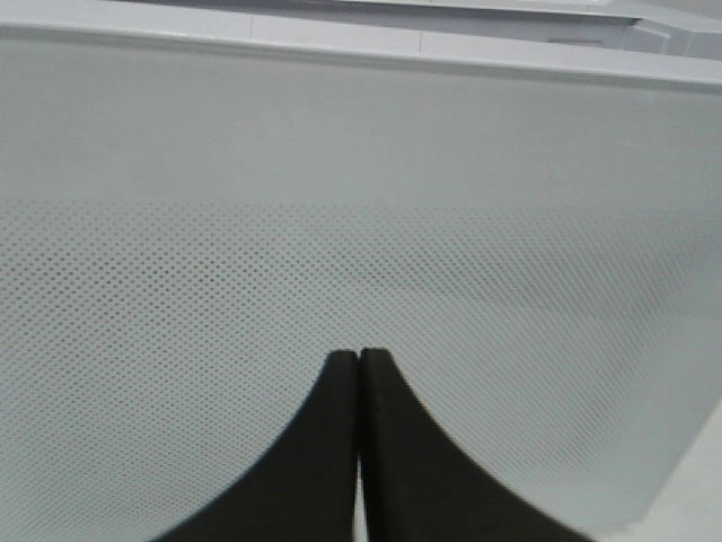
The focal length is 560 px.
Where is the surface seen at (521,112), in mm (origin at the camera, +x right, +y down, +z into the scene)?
(51, -42, 174)

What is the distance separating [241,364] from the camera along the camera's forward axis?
201mm

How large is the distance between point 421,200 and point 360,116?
0.117 ft

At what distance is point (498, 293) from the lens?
0.208 m

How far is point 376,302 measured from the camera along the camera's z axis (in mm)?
199

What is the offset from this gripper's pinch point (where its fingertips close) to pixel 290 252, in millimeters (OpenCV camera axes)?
(-22, -30, 62)

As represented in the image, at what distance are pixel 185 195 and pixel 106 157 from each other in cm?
2.3

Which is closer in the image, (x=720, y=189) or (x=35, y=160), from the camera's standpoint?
(x=35, y=160)

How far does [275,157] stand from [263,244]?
0.030m

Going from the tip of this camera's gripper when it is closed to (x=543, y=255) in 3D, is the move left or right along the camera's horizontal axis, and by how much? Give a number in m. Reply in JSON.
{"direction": "right", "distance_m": 0.067}

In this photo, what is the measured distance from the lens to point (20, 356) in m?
0.177

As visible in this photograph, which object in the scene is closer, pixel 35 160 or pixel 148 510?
pixel 35 160

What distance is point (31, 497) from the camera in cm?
20.6

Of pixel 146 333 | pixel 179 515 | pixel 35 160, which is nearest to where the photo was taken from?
pixel 35 160

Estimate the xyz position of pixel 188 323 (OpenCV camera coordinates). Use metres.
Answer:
(-0.057, 0.026, 0.188)

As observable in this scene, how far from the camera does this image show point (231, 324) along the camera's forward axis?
0.629 ft

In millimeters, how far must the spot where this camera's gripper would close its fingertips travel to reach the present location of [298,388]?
96

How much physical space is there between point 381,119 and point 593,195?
8.3 cm

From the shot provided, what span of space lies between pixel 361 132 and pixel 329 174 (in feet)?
0.053

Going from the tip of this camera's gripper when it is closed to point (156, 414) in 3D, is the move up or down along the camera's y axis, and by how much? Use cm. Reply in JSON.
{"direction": "down", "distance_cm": 2.9}

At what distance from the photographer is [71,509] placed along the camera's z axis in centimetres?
21.5

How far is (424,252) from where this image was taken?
193 millimetres

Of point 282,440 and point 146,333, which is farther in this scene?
point 146,333

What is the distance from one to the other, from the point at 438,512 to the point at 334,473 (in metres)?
0.015

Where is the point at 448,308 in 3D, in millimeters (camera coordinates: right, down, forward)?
(33, 23, 207)

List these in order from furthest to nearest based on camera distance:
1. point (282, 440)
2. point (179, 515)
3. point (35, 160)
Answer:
1. point (179, 515)
2. point (35, 160)
3. point (282, 440)

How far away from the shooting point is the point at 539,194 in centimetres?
19.1
